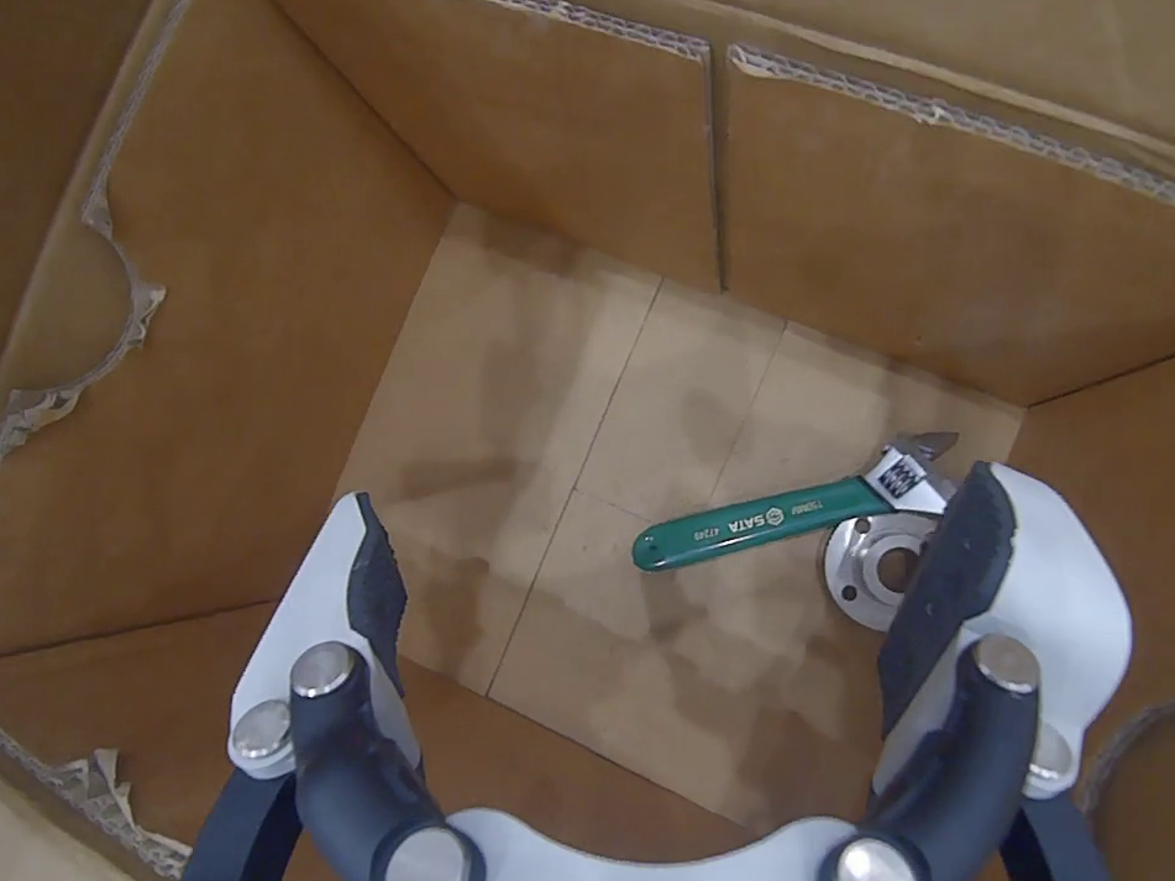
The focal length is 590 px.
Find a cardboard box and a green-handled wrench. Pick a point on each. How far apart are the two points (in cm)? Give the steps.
Cardboard box: pixel (535, 199), depth: about 25.1 cm
Green-handled wrench: pixel (898, 481), depth: about 24.6 cm
Offset in the image plane: about 19.5 cm
Depth offset = 25.1 - 24.6 = 0.5 cm
Distance = sqrt(offset in the image plane^2 + depth offset^2) = sqrt(19.5^2 + 0.5^2) = 19.5 cm
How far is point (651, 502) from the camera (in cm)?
28.1
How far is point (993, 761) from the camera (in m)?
0.067
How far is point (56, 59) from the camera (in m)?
0.132
